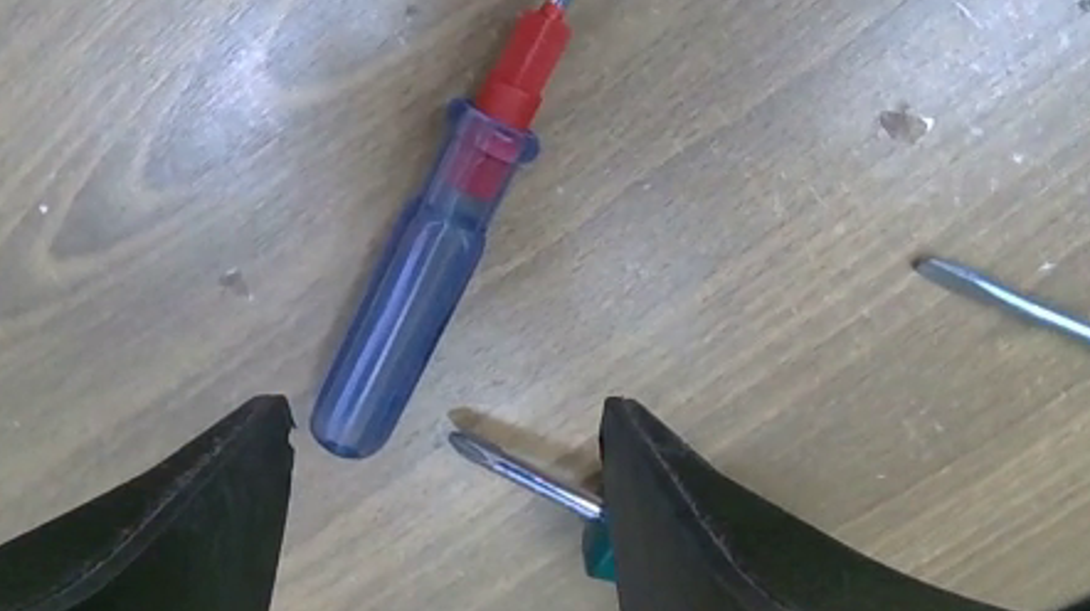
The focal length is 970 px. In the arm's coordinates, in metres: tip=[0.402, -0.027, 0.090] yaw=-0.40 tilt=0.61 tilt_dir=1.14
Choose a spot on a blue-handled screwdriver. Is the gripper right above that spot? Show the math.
Blue-handled screwdriver: at (422, 272)
Spot straight below the gripper: (447, 317)
Gap right in the picture ~ -0.004 m
Gap up in the picture ~ 0.010 m
Picture right, in the arm's axes = (cos(yaw), sin(yaw)) = (cos(-0.40), sin(-0.40)) = (0.921, -0.389)
Picture up, in the arm's axes = (-sin(yaw), cos(yaw)) = (0.389, 0.921)
Move = gap right * picture right + gap up * picture up = -0.004 * (0.921, -0.389) + 0.010 * (0.389, 0.921) = (0.000, 0.011) m
New position = tip + move = (0.402, -0.027) + (0.000, 0.011) = (0.402, -0.016) m
Distance to move = sqrt(0.000**2 + 0.011**2) = 0.011 m
Lined up (within 0.02 m)? 0.011 < 0.02, so yes
